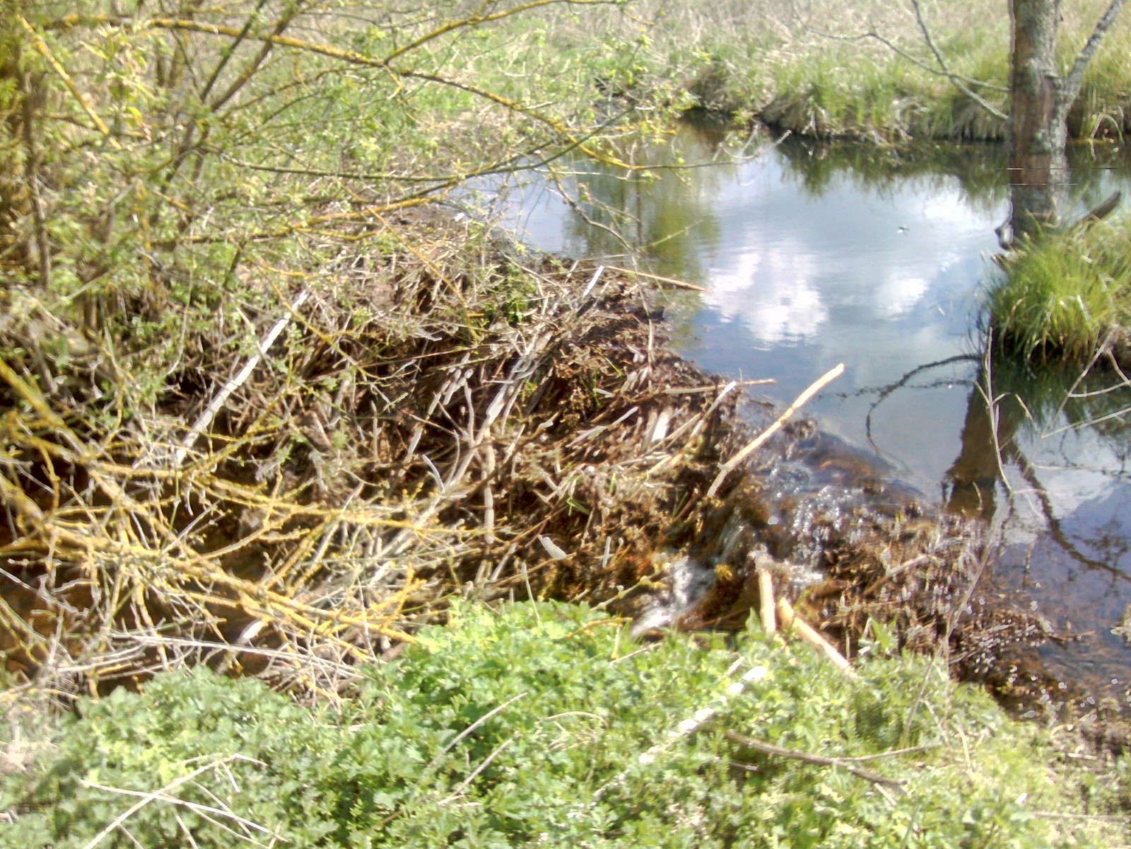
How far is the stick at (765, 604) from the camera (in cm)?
347.1
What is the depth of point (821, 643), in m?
3.10
